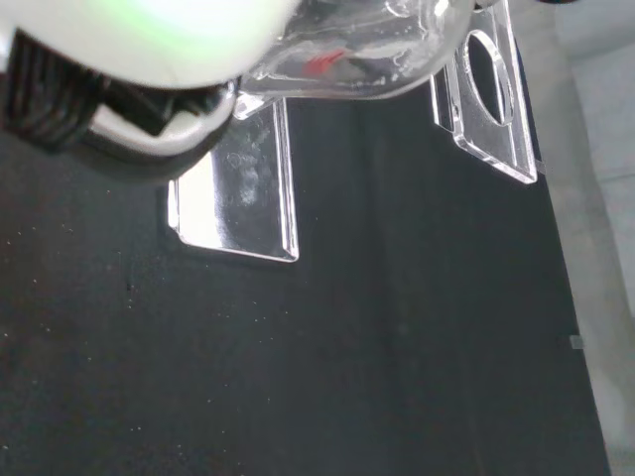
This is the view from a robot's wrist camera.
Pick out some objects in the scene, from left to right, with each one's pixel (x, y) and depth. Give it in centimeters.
clear acrylic plate: [239, 197], 37.7 cm
clear acrylic holder: [239, 197], 37.7 cm
clear acrylic plate: [506, 144], 27.6 cm

